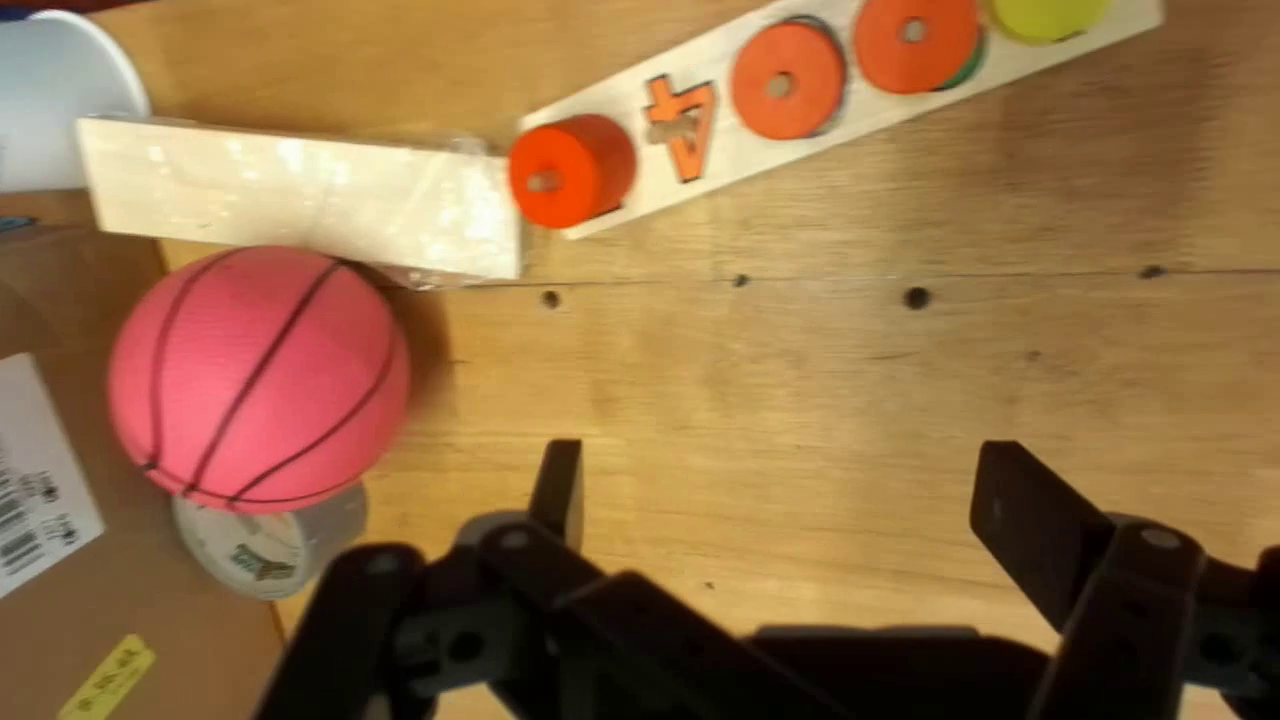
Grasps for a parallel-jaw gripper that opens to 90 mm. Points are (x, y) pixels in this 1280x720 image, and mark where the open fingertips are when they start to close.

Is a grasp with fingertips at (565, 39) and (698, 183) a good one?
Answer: No

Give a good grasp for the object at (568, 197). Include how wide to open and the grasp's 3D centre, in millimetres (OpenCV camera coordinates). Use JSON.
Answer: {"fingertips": [[532, 92], [618, 233]], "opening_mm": 60, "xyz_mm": [-25, -75, 276]}

